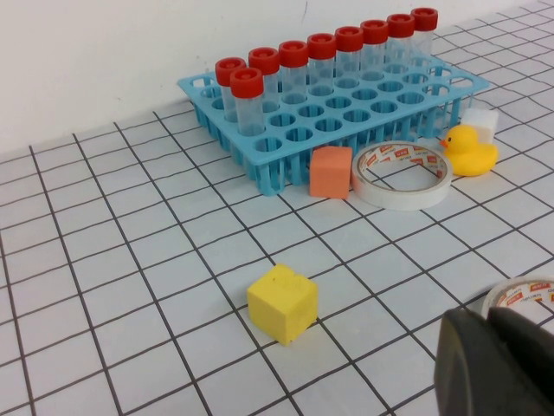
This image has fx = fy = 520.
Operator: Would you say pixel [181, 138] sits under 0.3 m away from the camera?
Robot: nope
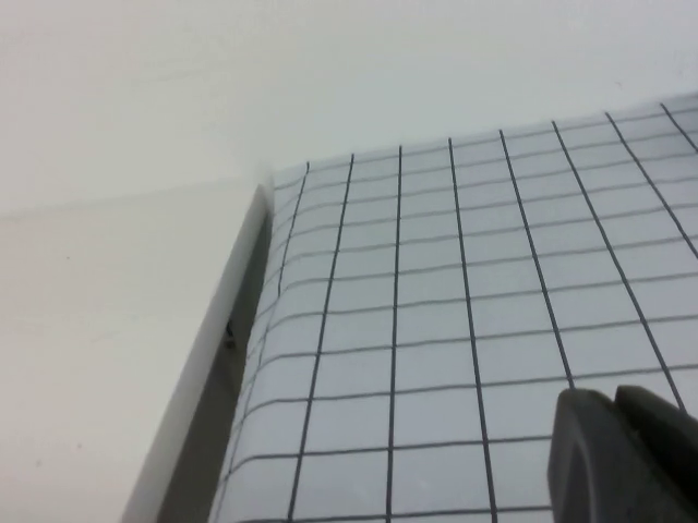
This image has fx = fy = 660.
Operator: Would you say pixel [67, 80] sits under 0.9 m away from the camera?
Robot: yep
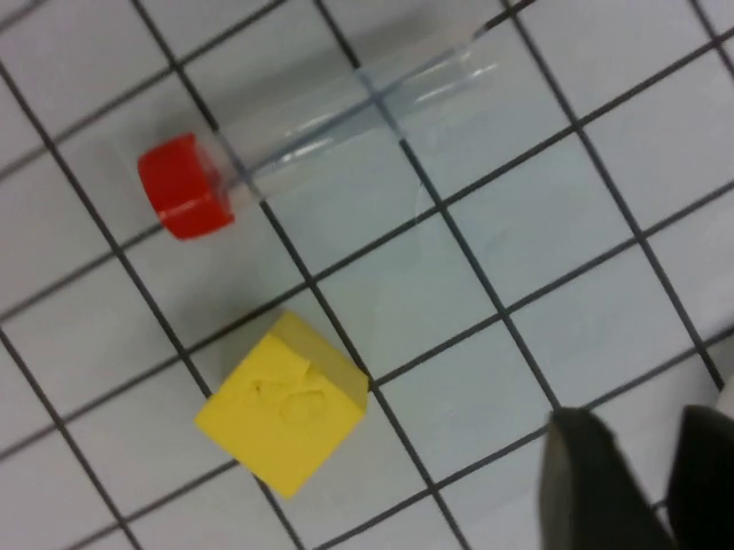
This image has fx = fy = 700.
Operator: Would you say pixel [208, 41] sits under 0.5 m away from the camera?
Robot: yep
